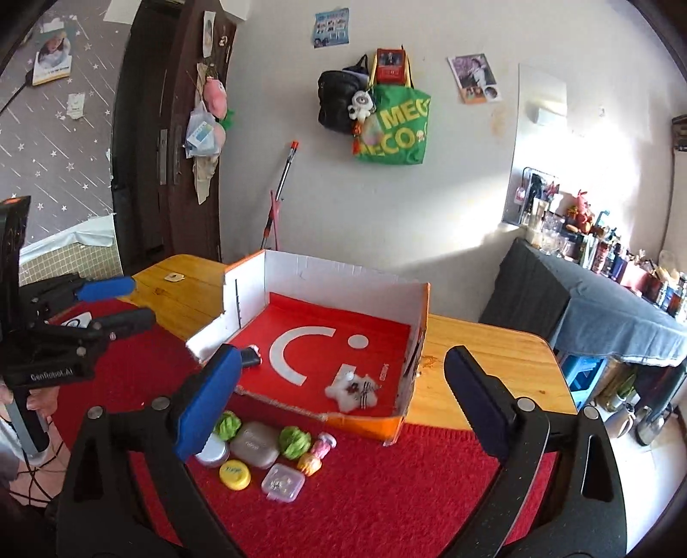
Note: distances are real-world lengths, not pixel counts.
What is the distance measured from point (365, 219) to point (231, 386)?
125.4 cm

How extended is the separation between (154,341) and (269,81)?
1.41 m

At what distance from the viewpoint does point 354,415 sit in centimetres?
25.5

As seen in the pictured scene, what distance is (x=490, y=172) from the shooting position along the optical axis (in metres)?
1.07

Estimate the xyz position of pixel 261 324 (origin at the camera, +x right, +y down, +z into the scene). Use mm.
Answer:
(-124, 68, 391)

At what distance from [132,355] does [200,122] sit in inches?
42.65

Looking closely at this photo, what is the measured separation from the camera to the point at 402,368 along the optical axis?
0.33m

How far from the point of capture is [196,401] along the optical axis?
0.07 metres

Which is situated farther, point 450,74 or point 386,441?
point 450,74

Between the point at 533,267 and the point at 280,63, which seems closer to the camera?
the point at 533,267

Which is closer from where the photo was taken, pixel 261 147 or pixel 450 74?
pixel 450 74

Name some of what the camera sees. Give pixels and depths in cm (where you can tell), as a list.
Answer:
- red mat [387,494]: 17.8 cm
- white fluffy star [354,389]: 28.1 cm
- yellow cap [235,474]: 16.5 cm
- round tin [213,451]: 18.4 cm
- clear pink box [282,483]
- wooden table [506,359]: 35.7 cm

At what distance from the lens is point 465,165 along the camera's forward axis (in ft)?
3.57

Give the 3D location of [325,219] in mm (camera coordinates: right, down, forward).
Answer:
(-85, -309, 1327)

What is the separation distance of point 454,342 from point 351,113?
1.02 meters

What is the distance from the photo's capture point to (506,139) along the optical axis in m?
0.98

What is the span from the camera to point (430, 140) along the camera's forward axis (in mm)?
1079

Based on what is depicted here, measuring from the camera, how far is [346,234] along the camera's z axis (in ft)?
4.37
